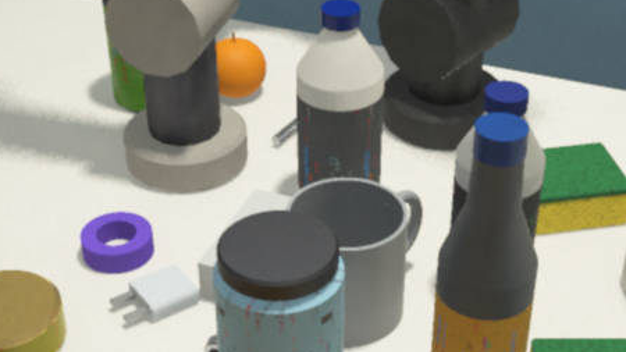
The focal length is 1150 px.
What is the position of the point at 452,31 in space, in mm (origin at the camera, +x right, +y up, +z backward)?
(116, 120, -963)

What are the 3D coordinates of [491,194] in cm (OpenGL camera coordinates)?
(10.0, -1.0, -64.5)

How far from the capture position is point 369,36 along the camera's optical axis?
139.7 centimetres

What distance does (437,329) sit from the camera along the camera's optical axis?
70.9cm

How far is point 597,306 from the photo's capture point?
2.826 feet

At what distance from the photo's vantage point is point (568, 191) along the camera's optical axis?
3.018 feet

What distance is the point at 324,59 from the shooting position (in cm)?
88.7

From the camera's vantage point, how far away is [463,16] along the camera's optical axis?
97.1cm

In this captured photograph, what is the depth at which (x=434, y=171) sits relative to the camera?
101.1cm

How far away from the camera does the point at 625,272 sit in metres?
0.868

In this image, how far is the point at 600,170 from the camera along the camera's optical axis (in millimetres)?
944
